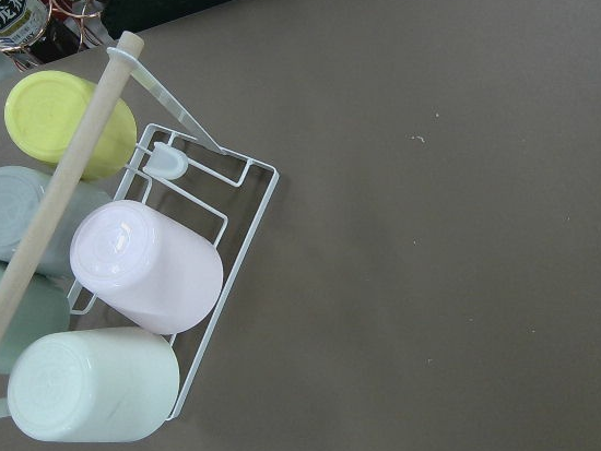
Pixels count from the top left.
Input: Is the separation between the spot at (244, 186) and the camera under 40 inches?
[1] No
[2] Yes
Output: 2
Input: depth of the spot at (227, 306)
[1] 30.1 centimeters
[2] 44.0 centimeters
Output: 2
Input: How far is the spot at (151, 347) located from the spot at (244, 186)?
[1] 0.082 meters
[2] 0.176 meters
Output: 2
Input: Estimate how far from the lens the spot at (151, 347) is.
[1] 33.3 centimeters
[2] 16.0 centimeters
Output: 1
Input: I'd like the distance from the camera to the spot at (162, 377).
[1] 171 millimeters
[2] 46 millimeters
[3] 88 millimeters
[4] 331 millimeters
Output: 4
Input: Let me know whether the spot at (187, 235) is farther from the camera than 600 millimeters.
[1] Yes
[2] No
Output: 2
